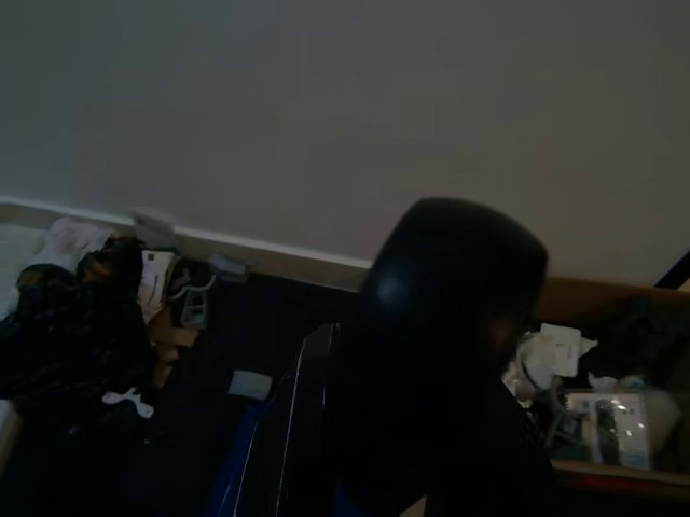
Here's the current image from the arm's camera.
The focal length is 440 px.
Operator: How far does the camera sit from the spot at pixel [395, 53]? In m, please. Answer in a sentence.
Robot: The picture puts the spot at pixel [395, 53] at a depth of 0.439 meters.
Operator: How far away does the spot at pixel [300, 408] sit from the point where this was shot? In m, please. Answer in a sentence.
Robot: The range from the camera to the spot at pixel [300, 408] is 0.069 meters.
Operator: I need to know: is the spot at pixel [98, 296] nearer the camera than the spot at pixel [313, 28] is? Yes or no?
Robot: No.
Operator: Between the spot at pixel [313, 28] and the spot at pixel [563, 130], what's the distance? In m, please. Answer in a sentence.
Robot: The distance separating the spot at pixel [313, 28] and the spot at pixel [563, 130] is roughly 0.281 meters.
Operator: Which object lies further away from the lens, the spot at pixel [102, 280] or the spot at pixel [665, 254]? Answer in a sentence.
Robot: Of the two, the spot at pixel [102, 280] and the spot at pixel [665, 254], the farther is the spot at pixel [102, 280].
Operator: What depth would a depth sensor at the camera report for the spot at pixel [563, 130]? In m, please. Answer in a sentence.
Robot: The spot at pixel [563, 130] appears at a camera distance of 0.464 meters.
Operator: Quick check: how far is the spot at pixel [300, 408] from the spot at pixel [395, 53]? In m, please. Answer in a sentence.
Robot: Going straight from the spot at pixel [300, 408] to the spot at pixel [395, 53] covers 0.437 meters.
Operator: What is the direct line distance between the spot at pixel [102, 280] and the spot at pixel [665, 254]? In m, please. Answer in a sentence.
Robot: Between the spot at pixel [102, 280] and the spot at pixel [665, 254], the distance is 0.820 meters.
